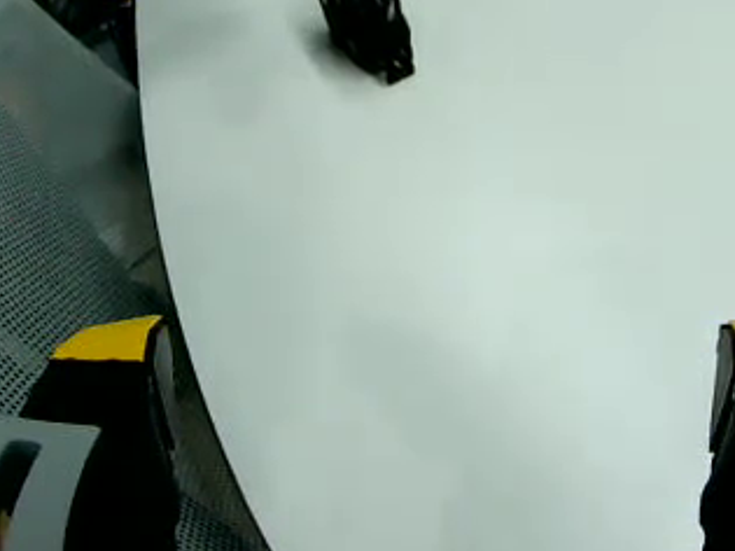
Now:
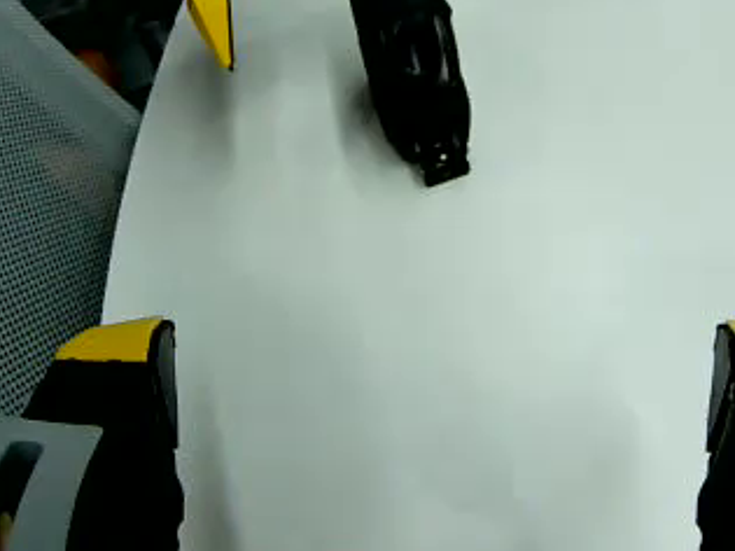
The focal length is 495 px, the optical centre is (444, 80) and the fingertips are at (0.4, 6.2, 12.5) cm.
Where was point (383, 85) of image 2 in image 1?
[353, 23]
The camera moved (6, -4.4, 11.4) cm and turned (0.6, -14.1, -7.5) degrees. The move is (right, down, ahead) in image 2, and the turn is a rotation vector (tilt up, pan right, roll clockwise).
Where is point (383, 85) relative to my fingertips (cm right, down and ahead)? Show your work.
Match in image 1: (353, 23)
Lens distortion: small
With the camera's turn undone = (353, 23) rotated by (-0.6, 14.1, 7.5) degrees = (483, 26)
Shift in x = 483 - 383 = 100 px
Pixels from centre = 483 - 444 = 39 px
Depth = (focal length · move right - pixels from centre · move ahead) / shift = (495 · 6 - 39 · 11.4) / 100 = (2970 - 444.6) / 100 = 2525.4 / 100 = 25.3 cm
Right of the camera = (x - centre x) · depth / focal length = (383 - 444) · 25.3 / 495 = -3.1 cm
Down from the camera = (y - centre y) · depth / focal length = (85 - 80) · 25.3 / 495 = 0.3 cm
From the fingertips = (right, down, depth) - fingertips = (-3.1, 0.3, 25.3) - (0.4, 6.2, 12.5) = (-3.5, -5.9, 12.8) cm
Between the fingers? no
